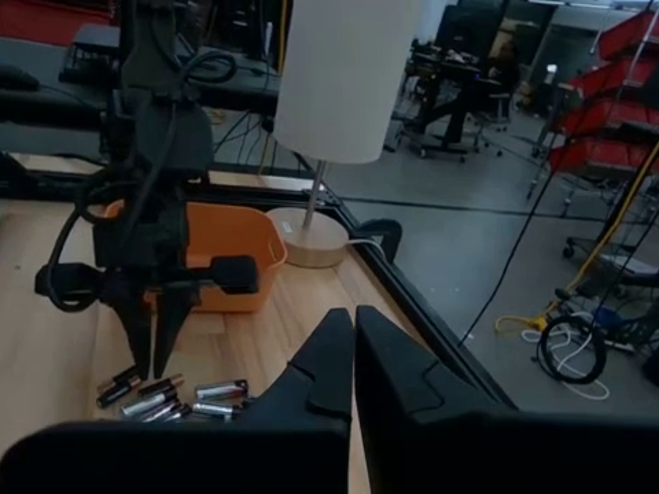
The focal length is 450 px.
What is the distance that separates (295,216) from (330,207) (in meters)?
0.111

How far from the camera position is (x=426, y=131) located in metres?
4.978

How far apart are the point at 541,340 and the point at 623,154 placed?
7.912ft

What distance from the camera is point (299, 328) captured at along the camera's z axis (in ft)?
1.757

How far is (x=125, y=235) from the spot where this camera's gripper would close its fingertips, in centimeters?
26.0

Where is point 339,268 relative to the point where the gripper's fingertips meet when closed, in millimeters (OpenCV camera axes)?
(12, 14, 574)

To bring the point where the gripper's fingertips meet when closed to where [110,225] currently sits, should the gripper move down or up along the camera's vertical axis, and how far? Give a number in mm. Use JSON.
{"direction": "up", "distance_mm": 35}

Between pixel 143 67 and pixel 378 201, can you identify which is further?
pixel 378 201

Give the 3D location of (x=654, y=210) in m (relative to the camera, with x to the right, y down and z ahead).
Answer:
(2.356, -0.264, 3.394)

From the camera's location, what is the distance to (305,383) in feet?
0.221

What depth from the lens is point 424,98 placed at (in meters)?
4.622

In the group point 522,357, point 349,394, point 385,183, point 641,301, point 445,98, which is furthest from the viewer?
point 445,98

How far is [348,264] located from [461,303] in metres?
1.812

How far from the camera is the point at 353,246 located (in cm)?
74.6

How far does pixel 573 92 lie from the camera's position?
3.712 meters

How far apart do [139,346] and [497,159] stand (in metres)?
5.420

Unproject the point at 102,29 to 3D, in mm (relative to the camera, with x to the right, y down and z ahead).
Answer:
(-579, -554, 1088)

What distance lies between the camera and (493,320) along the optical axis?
2.293 meters

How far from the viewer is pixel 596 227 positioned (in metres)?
3.913

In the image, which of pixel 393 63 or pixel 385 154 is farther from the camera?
pixel 385 154

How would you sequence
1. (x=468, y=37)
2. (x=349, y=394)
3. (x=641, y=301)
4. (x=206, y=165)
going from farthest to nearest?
(x=468, y=37) → (x=641, y=301) → (x=206, y=165) → (x=349, y=394)

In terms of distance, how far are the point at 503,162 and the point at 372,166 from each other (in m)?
1.971

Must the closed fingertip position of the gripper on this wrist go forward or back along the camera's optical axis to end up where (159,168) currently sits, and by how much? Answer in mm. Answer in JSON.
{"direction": "forward", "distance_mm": 209}

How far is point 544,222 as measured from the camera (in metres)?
3.814

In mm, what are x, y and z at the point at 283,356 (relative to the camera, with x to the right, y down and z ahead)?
(-51, 120, 488)

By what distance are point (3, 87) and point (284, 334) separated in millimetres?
791

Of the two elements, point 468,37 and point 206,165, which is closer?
point 206,165
